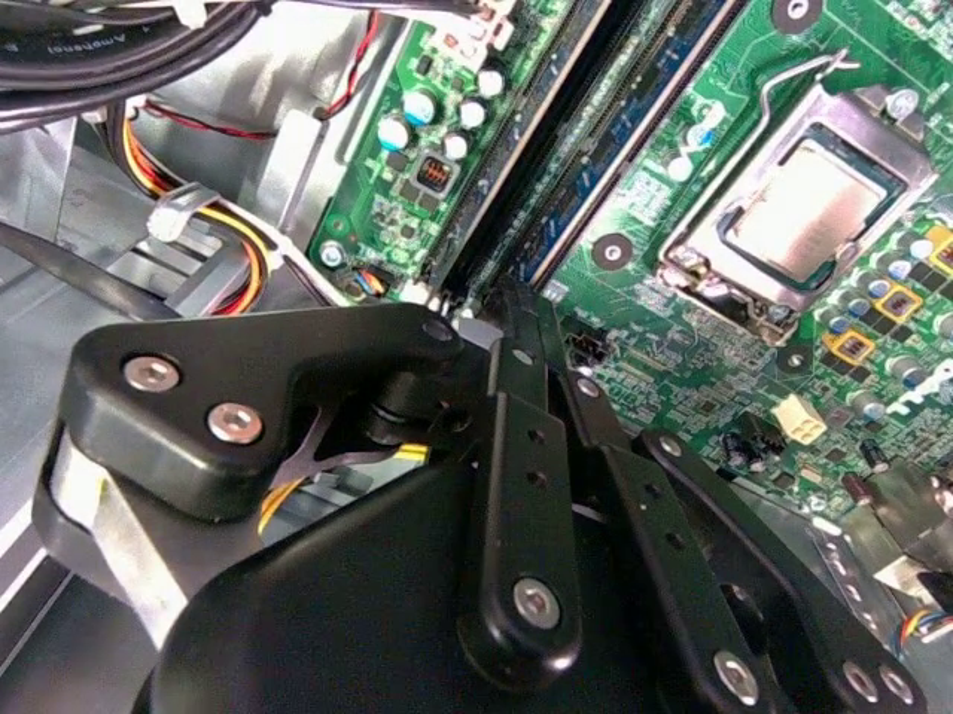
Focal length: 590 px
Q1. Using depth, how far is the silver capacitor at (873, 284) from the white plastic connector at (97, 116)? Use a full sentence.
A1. The actual distance between the silver capacitor at (873, 284) and the white plastic connector at (97, 116) is close to 21.0 centimetres.

